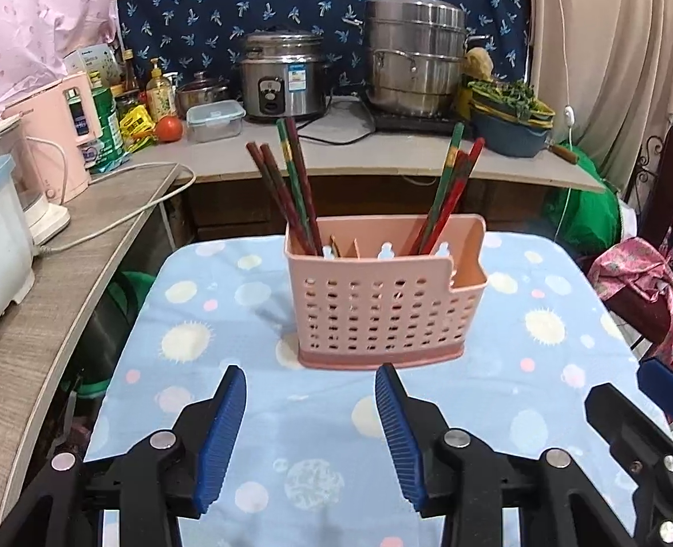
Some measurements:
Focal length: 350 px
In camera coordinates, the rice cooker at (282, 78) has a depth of 81.0 centimeters.
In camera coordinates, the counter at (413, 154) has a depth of 75.4 centimeters.
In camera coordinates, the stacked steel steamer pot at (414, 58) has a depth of 72.1 centimeters.
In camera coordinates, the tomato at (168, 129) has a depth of 81.0 centimeters.
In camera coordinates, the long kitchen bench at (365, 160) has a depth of 71.3 centimeters.
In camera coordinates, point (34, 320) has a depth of 31.1 centimeters.
